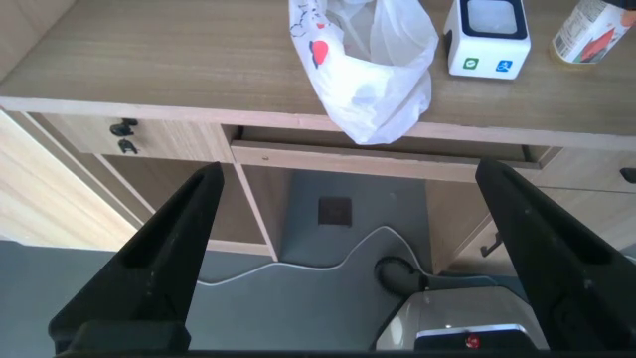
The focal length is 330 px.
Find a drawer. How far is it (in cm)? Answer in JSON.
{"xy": [166, 139], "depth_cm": 54.7}
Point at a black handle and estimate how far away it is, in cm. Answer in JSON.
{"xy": [487, 250], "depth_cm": 78.2}
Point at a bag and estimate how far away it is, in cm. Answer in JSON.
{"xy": [365, 40], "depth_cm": 48.8}
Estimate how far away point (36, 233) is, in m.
1.00
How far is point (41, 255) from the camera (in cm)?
112.4
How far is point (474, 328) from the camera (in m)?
0.73
